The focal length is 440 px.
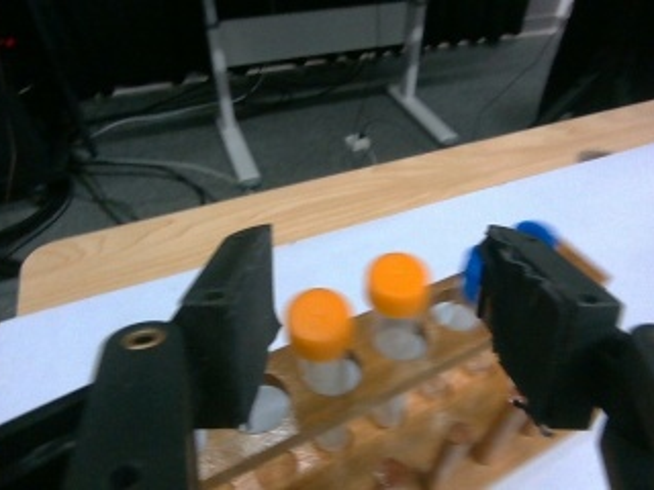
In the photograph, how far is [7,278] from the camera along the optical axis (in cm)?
114.4

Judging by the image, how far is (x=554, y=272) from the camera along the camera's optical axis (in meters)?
0.080

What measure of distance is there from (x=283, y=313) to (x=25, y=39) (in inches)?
50.59

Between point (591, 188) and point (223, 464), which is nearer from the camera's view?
point (223, 464)

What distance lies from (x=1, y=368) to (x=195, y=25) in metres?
1.868

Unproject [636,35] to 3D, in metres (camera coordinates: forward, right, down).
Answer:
(1.232, 0.881, -0.596)

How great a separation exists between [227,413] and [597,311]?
65 millimetres

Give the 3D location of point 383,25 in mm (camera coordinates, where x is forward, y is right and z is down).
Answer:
(1627, 209, -812)

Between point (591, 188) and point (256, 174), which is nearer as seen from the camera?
point (591, 188)

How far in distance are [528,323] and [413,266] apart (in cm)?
6.8

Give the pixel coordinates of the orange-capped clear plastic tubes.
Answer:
(321, 325)

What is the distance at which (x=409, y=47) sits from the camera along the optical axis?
1650 mm

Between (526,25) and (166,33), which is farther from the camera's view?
(526,25)

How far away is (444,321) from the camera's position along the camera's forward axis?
181 mm

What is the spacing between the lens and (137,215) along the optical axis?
132.4cm

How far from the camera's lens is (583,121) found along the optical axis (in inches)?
20.68

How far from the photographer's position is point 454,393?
23.3cm

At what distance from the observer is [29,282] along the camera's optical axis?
337 mm
